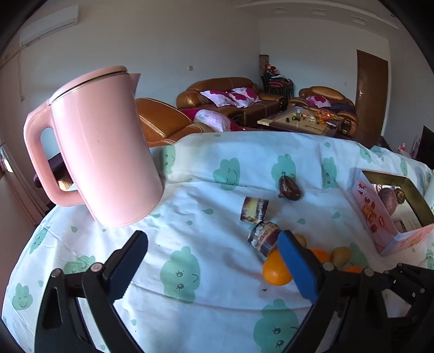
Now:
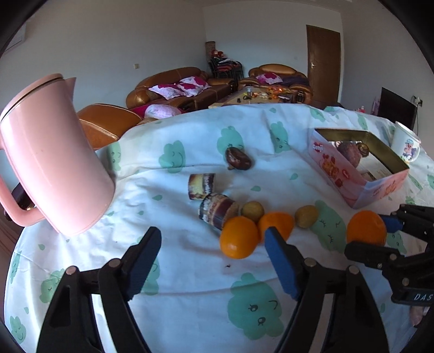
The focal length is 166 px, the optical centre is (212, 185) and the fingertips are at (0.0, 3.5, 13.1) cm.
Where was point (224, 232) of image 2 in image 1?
[269, 259]
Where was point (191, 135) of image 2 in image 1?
[249, 155]
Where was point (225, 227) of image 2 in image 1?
[270, 254]
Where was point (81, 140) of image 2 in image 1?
[138, 137]
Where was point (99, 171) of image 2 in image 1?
[150, 170]
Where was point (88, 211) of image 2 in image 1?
[133, 209]
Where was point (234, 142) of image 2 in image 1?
[287, 170]
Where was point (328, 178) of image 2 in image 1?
[365, 222]
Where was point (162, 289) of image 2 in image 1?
[198, 299]
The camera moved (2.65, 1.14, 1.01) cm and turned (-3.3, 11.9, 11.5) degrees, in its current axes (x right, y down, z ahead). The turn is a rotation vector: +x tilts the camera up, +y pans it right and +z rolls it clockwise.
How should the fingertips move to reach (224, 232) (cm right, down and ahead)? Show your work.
Same point in image 1: (269, 259)
Lens distortion: too large to triangulate
Estimated depth ≈ 14.3 cm
Right of the camera = (x − centre x) × depth ÷ focal length = (224 − 212) × 14.3 ÷ 166 = 1.0 cm
Down from the camera = (y − centre y) × depth ÷ focal length = (232 − 185) × 14.3 ÷ 166 = 4.0 cm
Offset = (right, down, depth) − fingertips = (1.0, 4.0, 14.3) − (0.0, 3.5, 13.1) = (1.0, 0.5, 1.2) cm
Between the fingers? maybe
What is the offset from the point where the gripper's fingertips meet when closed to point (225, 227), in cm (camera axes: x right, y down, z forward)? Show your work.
Same point in image 1: (270, 254)
Lens distortion: too large to triangulate
Estimated depth ≈ 14.7 cm
Right of the camera = (x − centre x) × depth ÷ focal length = (225 − 212) × 14.7 ÷ 166 = 1.2 cm
Down from the camera = (y − centre y) × depth ÷ focal length = (227 − 185) × 14.7 ÷ 166 = 3.7 cm
Offset = (right, down, depth) − fingertips = (1.2, 3.7, 14.7) − (0.0, 3.5, 13.1) = (1.2, 0.2, 1.6) cm
Between the fingers? no
